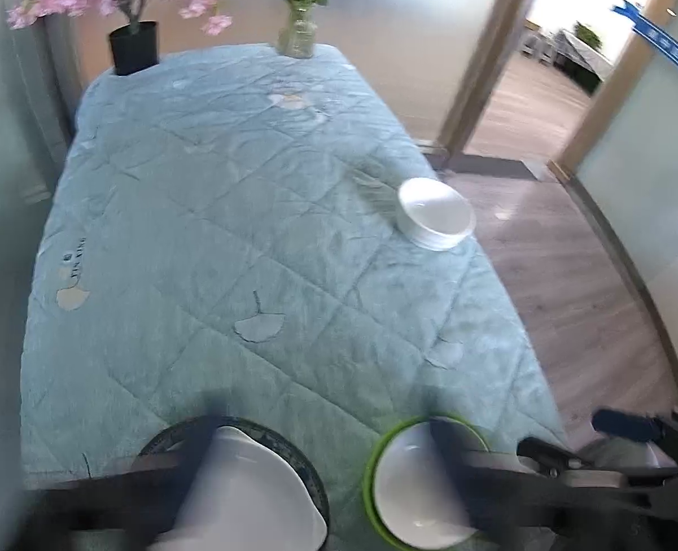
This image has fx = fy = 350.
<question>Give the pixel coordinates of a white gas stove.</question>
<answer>Not in frame.</answer>
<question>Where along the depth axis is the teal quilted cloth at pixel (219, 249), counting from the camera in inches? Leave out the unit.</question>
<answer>15.2</answer>
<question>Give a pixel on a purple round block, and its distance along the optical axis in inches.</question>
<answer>Not in frame.</answer>
